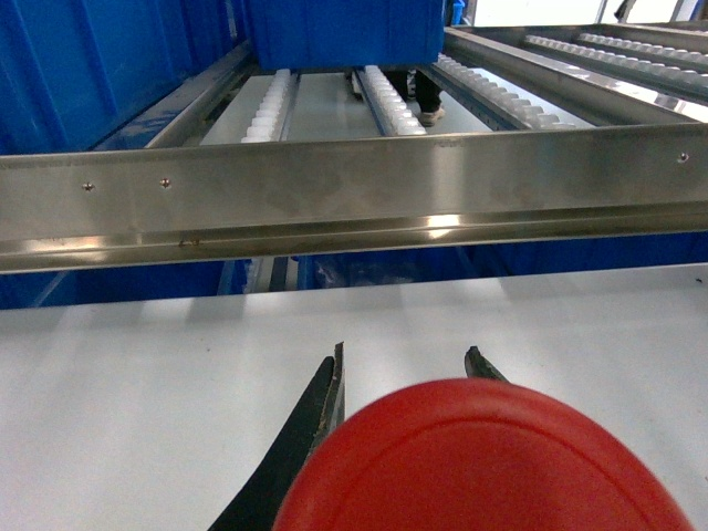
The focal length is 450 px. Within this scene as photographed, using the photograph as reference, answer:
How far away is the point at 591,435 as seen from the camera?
6.8cm

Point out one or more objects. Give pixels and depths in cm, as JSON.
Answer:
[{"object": "red button", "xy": [488, 465], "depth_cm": 7.1}]

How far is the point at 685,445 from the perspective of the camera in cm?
34.1

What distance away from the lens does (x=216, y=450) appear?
33.9 cm

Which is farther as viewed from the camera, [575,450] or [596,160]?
[596,160]

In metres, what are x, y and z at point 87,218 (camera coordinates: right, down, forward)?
(-0.213, -0.045, 0.344)

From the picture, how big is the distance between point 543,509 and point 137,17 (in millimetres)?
610

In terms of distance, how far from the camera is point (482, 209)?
37.0 centimetres

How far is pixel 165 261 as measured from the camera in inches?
14.83

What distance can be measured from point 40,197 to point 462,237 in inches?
13.10

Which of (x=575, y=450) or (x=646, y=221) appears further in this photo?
(x=646, y=221)

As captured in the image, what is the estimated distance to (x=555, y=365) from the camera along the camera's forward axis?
0.396 metres

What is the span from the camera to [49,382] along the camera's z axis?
0.384 meters

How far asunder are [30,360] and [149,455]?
0.542ft

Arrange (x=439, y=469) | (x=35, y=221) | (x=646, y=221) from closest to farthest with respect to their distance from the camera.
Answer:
(x=439, y=469), (x=35, y=221), (x=646, y=221)

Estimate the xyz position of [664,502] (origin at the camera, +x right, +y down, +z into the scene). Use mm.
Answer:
(43, 32, 63)

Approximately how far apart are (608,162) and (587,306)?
15.5 centimetres

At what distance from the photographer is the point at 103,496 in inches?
12.35
